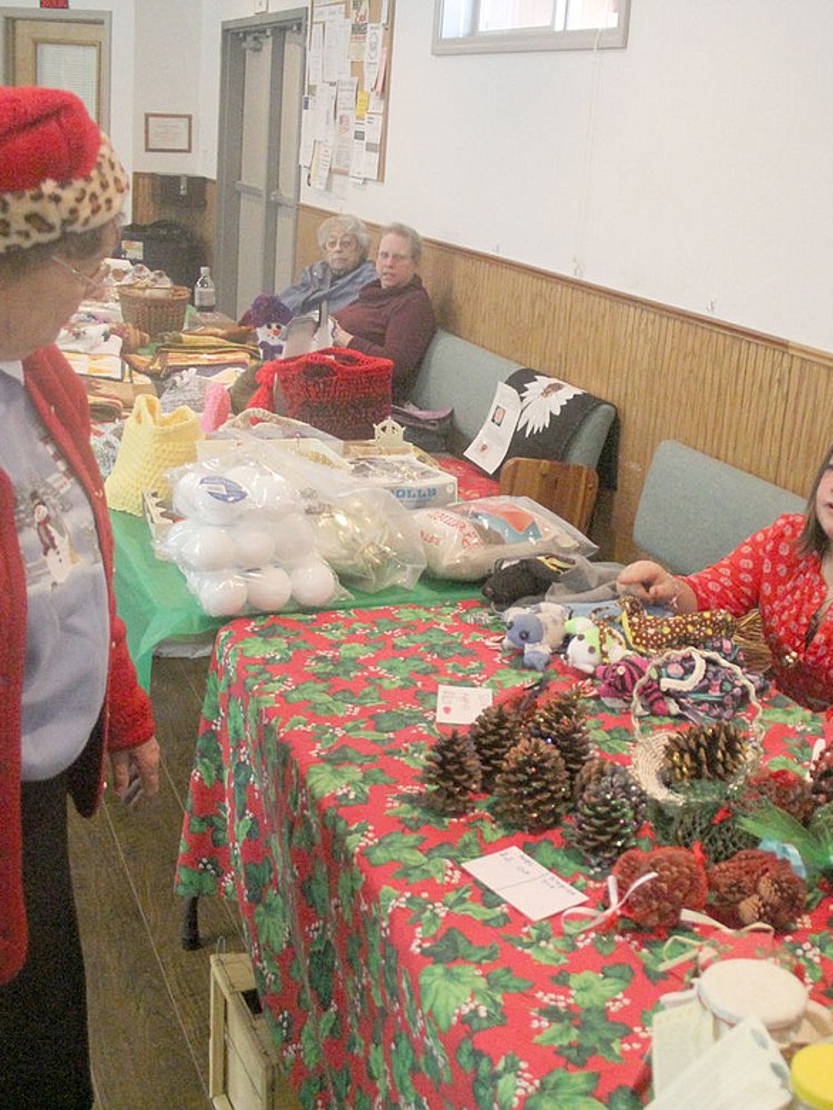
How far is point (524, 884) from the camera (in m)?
1.395
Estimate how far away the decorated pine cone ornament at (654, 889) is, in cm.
131.2
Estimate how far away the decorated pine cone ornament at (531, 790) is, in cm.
153.9
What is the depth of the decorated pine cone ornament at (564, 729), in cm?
167.0
